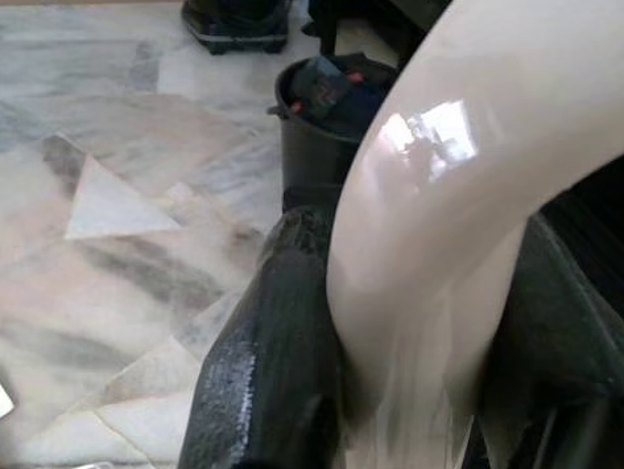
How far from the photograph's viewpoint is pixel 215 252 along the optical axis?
3.437ft

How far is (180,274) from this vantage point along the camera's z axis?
39.50 inches

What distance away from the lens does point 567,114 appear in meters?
0.07

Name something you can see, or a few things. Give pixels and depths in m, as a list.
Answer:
- curved cream dustpan handle (495, 102): 0.074 m

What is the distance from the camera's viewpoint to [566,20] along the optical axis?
2.59 inches

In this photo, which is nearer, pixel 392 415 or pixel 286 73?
pixel 392 415

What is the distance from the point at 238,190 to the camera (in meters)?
1.18

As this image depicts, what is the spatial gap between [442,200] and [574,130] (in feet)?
0.07

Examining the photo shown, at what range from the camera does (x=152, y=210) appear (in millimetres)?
1112

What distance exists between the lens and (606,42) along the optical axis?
0.213ft

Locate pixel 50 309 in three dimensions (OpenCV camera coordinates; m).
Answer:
(-0.445, 0.128, 0.926)

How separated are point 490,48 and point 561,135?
16 millimetres

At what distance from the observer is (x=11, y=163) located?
117.1 centimetres

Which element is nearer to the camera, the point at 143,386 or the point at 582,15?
the point at 582,15

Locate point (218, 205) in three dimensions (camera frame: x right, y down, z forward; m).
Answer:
(-0.198, -0.062, 1.144)

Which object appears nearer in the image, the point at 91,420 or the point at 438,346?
the point at 438,346

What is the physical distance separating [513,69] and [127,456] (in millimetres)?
832
